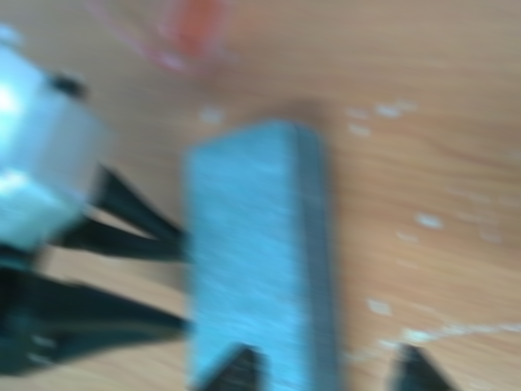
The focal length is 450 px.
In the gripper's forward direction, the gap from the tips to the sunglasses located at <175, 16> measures 0.265 meters.
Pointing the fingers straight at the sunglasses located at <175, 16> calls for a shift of 0.107 meters to the left and 0.048 meters up.
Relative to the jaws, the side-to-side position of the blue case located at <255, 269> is 0.033 meters to the left.
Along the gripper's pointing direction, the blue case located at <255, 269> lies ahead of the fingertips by 0.099 meters.
